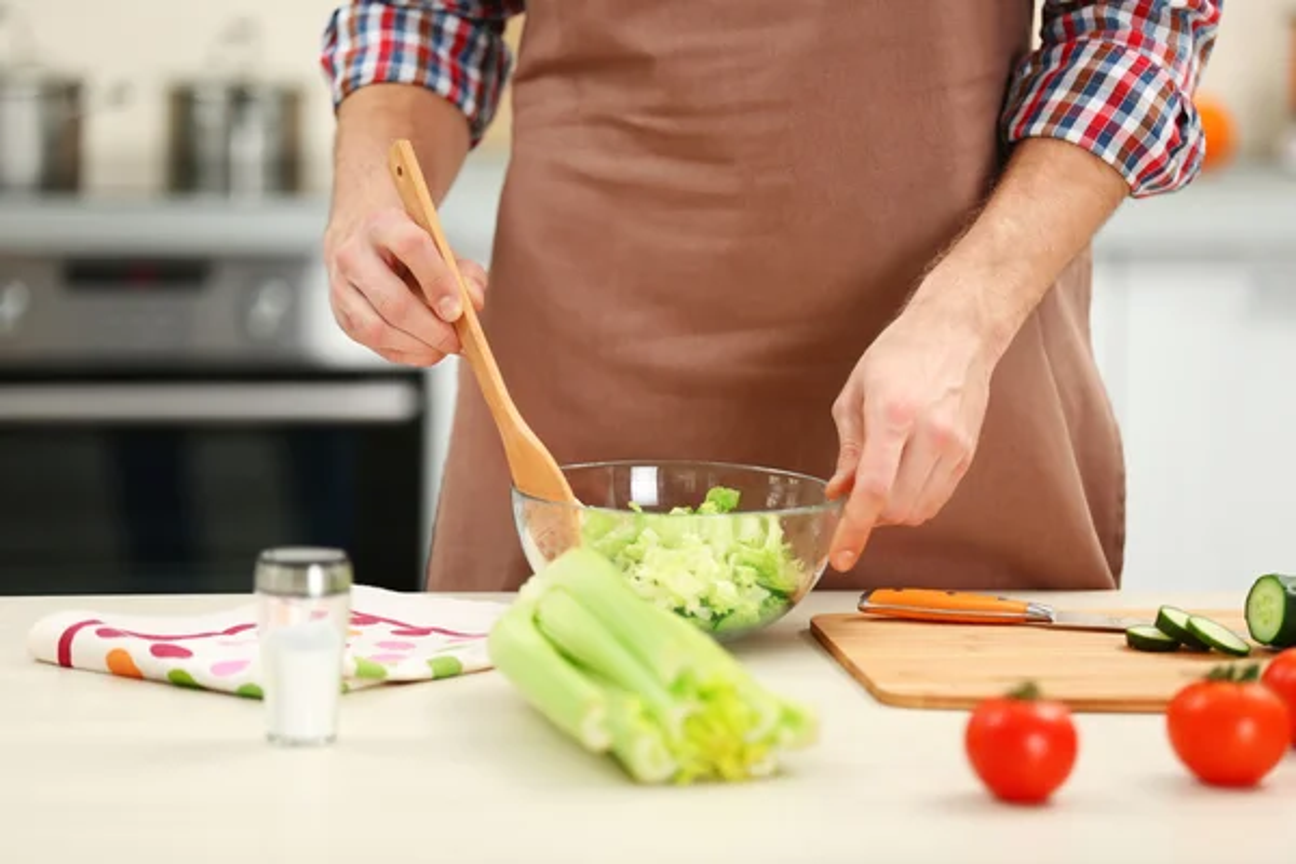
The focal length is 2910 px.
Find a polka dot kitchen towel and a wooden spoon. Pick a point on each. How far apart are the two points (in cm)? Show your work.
Polka dot kitchen towel: pixel (232, 642), depth ≈ 187.4 cm
Wooden spoon: pixel (487, 372), depth ≈ 199.8 cm
Gap in the image plane ≈ 23.6 cm
Depth gap = 199.8 - 187.4 = 12.4 cm
Total distance = √(gap in the image plane² + depth gap²) = √(23.6² + 12.4²) = 26.7 cm
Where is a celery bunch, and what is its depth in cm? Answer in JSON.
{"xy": [640, 679], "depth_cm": 160.6}
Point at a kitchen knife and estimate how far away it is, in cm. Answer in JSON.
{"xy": [981, 610], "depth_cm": 197.9}
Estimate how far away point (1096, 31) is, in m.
2.218
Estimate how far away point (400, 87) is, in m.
2.396
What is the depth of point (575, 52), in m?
2.323
